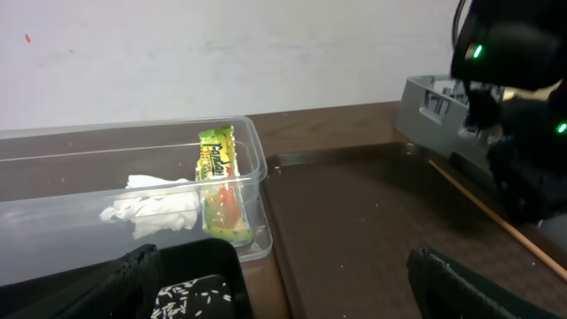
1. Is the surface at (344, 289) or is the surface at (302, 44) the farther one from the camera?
the surface at (302, 44)
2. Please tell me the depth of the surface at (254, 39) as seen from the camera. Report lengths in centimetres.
54.5 centimetres
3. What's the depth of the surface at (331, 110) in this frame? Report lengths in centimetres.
64.8 centimetres
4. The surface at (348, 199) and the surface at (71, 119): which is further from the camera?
the surface at (71, 119)
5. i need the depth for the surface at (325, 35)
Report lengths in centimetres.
58.1 centimetres
